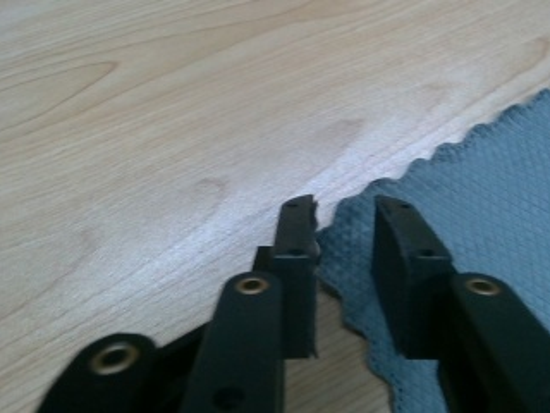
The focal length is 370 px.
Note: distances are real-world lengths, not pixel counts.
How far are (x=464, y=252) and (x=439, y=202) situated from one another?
1.7cm

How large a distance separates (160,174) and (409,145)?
8.3 cm

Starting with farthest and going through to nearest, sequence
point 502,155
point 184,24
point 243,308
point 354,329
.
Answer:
point 184,24
point 502,155
point 354,329
point 243,308

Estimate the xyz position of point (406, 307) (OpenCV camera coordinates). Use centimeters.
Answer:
(2.6, 2.0, 7.1)

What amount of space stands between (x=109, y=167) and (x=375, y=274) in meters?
0.092

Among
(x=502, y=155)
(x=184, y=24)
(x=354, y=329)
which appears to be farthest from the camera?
(x=184, y=24)

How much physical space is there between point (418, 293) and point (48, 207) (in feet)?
0.373

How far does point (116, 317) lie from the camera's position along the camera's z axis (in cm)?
11.0

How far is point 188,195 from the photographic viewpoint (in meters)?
0.122

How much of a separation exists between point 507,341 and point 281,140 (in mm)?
92

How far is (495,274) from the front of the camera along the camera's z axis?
105 millimetres

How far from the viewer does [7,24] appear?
0.153m

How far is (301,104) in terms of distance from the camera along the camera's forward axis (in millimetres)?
131

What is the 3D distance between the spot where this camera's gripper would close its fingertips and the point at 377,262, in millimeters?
26

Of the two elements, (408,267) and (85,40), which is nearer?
(408,267)

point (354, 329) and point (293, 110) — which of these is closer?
point (354, 329)

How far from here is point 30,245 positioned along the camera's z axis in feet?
0.392

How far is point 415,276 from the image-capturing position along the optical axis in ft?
0.230

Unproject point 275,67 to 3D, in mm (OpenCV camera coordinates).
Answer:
(1, -51, 138)

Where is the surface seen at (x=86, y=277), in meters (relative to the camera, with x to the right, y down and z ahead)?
(-0.055, 0.021, 0.115)

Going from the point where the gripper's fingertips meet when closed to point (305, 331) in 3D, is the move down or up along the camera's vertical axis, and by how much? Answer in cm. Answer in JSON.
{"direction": "down", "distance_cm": 1.7}

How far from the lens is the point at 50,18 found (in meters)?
0.153

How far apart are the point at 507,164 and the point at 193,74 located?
4.50 inches

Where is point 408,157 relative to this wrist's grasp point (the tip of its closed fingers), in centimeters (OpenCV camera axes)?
(2.5, -2.4, 0.9)

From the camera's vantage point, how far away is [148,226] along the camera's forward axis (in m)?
0.119

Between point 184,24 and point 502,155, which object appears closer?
point 502,155

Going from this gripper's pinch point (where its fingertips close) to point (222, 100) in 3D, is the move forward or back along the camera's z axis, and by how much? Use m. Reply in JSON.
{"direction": "forward", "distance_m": 0.022}
